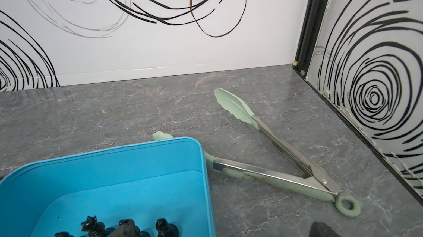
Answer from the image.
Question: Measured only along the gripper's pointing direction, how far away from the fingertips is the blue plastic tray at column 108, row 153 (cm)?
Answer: About 9.5 cm along the axis.

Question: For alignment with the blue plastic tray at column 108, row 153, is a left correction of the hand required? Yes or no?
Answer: Yes

